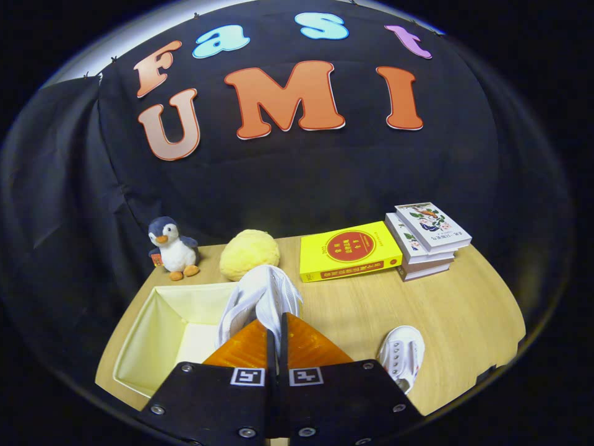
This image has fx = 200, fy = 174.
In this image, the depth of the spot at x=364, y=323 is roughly 36.0 cm.
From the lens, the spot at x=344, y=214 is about 74.9 cm away.
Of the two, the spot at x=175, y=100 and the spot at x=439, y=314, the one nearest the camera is the spot at x=439, y=314.
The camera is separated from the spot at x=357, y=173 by 67.2 cm.
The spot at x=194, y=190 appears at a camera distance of 73.1 cm.
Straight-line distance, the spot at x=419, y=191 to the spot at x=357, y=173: 27.2 cm.
